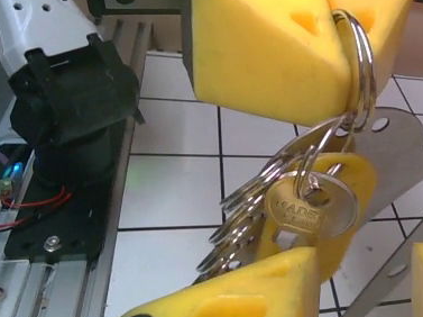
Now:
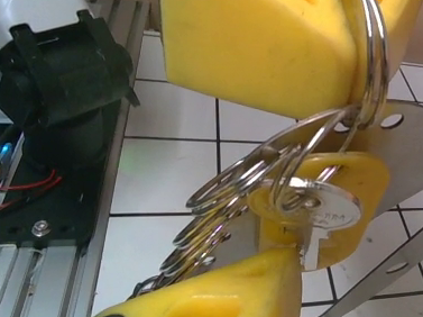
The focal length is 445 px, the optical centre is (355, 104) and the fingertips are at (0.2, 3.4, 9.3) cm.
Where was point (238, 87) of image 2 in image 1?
[258, 102]
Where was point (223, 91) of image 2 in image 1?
[245, 106]
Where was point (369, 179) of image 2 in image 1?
[362, 179]
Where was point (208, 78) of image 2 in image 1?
[233, 95]
